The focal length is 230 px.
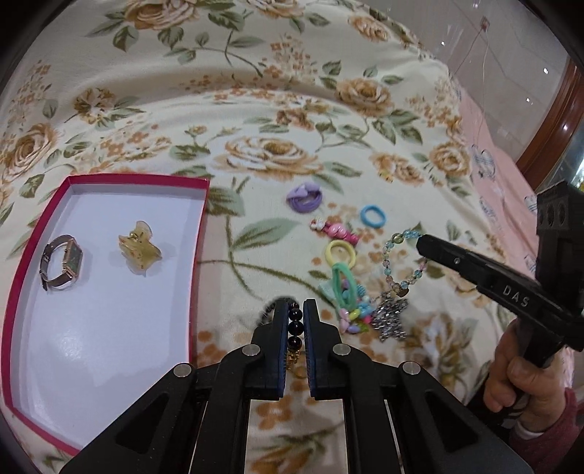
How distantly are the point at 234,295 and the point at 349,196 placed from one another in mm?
212

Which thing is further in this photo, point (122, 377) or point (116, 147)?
point (116, 147)

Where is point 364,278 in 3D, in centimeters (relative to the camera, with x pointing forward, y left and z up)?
(23.8, -7.5, -3.1)

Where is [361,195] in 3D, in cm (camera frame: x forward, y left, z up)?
(32.1, -9.9, 8.1)

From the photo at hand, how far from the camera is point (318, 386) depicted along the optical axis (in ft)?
0.209

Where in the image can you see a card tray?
(199,233)

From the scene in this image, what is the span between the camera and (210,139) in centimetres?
30.3

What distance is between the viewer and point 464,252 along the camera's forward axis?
0.439ft

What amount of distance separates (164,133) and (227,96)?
17.8 cm

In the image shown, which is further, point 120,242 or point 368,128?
point 368,128

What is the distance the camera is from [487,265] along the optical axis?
10.6 centimetres

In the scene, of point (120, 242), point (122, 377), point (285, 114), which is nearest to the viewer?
point (122, 377)

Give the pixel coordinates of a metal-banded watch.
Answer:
[61,263]

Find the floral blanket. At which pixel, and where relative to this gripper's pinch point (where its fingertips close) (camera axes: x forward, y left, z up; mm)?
(255,109), offset (255, 82, 318)

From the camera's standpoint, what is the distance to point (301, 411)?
0.453ft

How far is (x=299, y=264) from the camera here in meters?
0.227

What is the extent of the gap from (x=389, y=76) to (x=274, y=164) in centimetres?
53.5

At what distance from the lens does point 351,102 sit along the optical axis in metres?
0.501

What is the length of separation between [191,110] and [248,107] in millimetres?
117

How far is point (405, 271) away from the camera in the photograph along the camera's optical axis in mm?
257
